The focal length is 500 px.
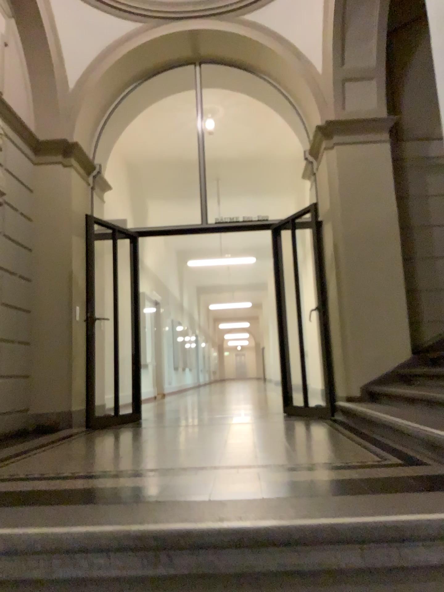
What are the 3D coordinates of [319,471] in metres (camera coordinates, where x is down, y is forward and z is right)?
(0.80, 2.26, 0.44)

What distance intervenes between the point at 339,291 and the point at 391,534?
361cm

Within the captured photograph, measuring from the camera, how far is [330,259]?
4.99 metres

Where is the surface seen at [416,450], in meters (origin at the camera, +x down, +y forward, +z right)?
(0.76, 2.44, 0.94)

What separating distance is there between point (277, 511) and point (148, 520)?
0.42 meters

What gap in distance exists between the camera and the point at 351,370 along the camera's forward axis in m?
4.91

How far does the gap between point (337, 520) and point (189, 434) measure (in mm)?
2333

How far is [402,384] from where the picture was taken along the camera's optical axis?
4.33 meters

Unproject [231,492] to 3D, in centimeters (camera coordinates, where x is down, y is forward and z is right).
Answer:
(77, 194, 3)

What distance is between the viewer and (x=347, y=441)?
3.06 m

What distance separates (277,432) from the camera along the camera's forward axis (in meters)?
3.67

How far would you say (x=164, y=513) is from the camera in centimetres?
169

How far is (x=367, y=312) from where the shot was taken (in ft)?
16.2

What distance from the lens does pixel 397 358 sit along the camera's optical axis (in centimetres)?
486

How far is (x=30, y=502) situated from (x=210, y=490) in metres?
0.72

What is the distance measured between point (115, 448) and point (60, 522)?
5.34 feet

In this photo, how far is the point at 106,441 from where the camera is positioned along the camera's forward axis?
3.60 metres
